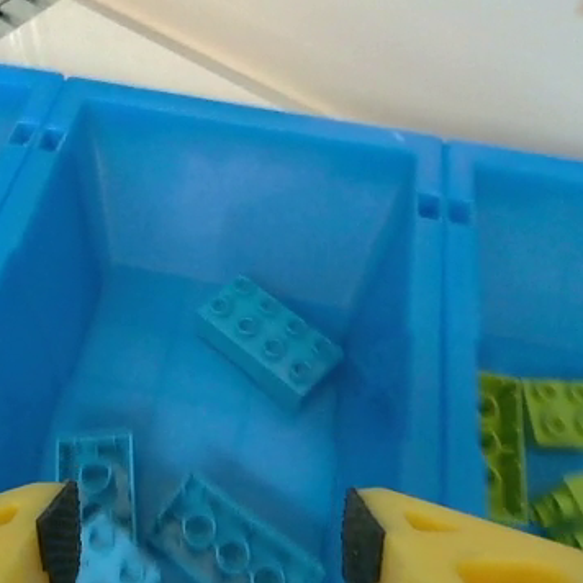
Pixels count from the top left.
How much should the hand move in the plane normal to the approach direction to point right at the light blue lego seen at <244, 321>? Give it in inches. 0.6 inches right, 3.1 inches down
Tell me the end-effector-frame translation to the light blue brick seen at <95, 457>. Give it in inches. 1.8 inches left, 4.3 inches down, 5.3 inches forward
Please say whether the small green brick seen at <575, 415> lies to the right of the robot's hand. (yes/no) yes
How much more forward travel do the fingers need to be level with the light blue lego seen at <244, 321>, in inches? roughly 7.6 inches
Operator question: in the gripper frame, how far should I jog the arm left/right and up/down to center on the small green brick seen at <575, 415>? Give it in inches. 6.6 inches right, 4.5 inches down
